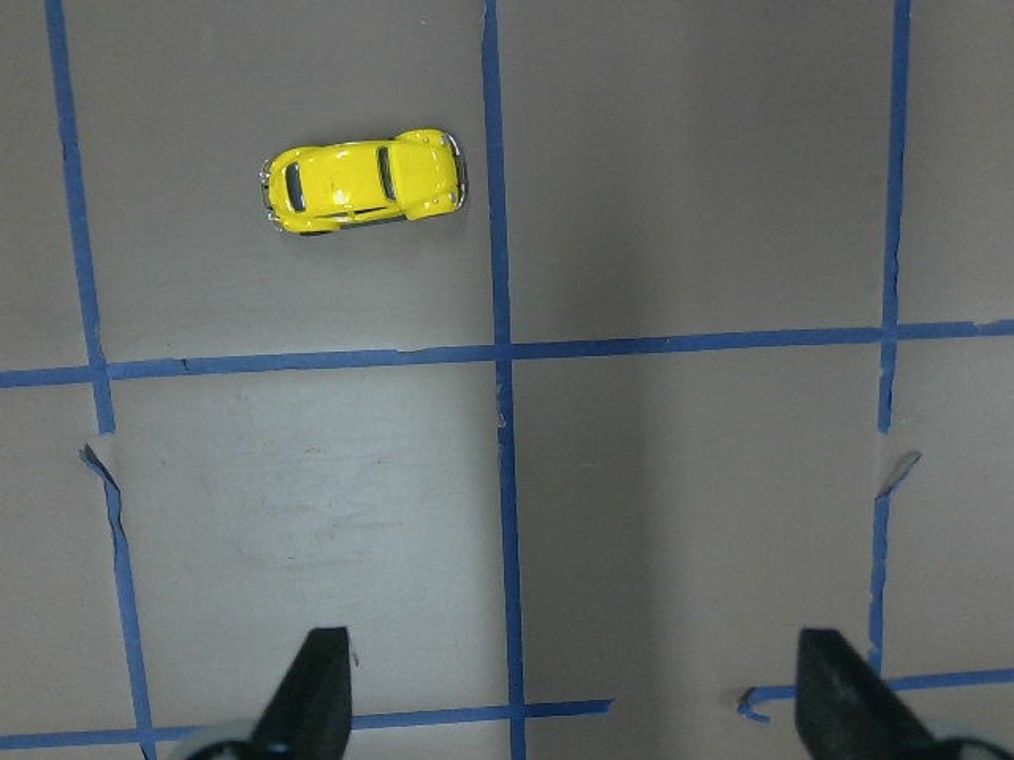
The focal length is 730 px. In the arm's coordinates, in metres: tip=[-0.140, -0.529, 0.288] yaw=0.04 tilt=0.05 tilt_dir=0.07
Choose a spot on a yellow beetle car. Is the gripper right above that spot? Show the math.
Yellow beetle car: pixel (319, 189)
Going straight down, the gripper lands at: (509, 422)
Gap right in the picture ~ -0.102 m
Gap up in the picture ~ 0.137 m
Picture right, in the arm's axes = (cos(yaw), sin(yaw)) = (cos(0.04), sin(0.04)) = (0.999, 0.040)
Picture up, in the arm's axes = (-sin(yaw), cos(yaw)) = (-0.040, 0.999)
Move = gap right * picture right + gap up * picture up = -0.102 * (0.999, 0.040) + 0.137 * (-0.040, 0.999) = (-0.107, 0.133) m
Goal = tip + move = (-0.140, -0.529) + (-0.107, 0.133) = (-0.247, -0.396) m
Distance to move = sqrt((-0.107)**2 + 0.133**2) = 0.171 m
Lined up (within 0.02 m)? 0.171 >= 0.02, so no
